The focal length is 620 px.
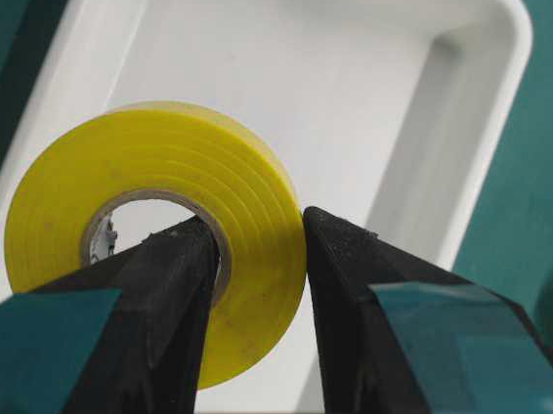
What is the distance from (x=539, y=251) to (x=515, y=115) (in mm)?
78

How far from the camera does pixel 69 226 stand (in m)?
0.141

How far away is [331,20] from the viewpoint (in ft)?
1.141

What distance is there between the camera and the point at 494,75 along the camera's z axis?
0.322m

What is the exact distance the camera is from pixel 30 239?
0.141 m

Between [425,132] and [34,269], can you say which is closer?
[34,269]

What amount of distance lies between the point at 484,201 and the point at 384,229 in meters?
0.059

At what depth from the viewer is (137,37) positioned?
0.341 meters

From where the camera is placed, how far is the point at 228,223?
0.471ft

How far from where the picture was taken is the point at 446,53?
0.350 meters

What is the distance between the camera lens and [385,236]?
1.140ft

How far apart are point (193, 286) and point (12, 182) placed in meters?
0.210

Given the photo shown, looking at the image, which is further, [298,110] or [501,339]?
[298,110]

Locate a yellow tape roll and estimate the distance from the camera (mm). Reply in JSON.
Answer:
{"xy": [156, 218], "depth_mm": 323}

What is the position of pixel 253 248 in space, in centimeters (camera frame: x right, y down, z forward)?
(-0.5, 1.0, 14.6)

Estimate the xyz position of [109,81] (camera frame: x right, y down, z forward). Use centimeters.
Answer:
(-9.1, -6.9, 33.7)

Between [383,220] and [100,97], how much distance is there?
0.557ft
